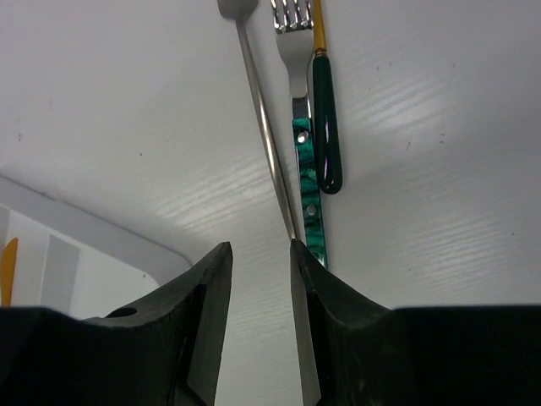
Taking its longest dimension, the teal handle at (327, 145) measures about eight centimetres.
